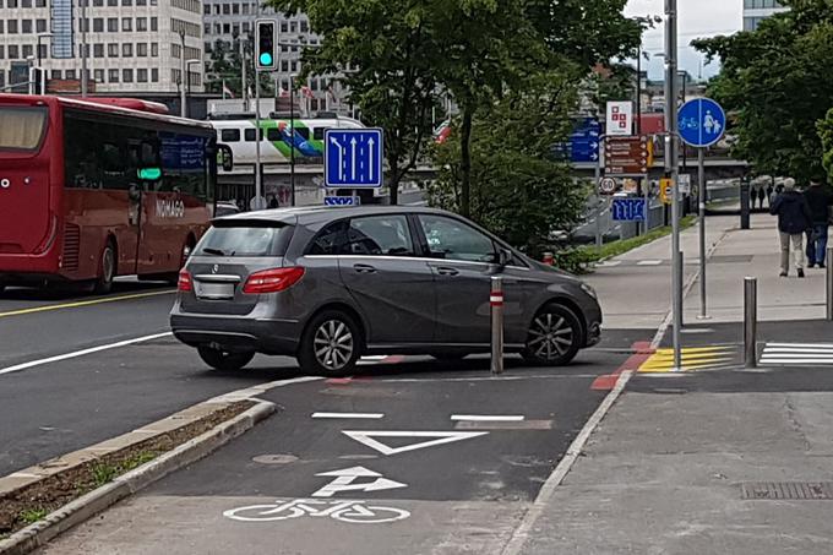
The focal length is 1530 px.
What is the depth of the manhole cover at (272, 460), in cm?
1040.6
